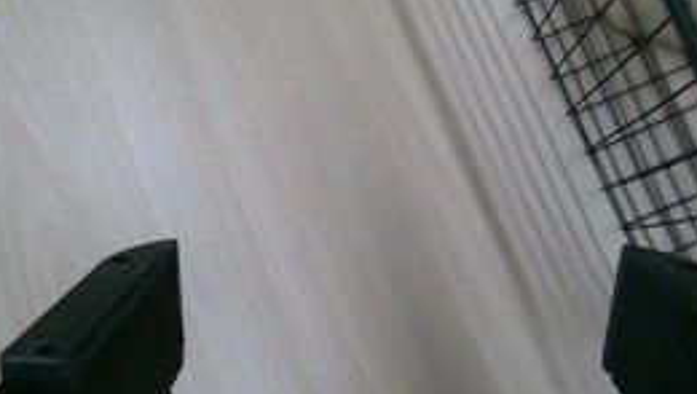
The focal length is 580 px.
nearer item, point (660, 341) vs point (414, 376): point (660, 341)
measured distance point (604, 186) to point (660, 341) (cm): 10.9
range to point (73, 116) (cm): 19.9
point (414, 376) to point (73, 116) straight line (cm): 14.4
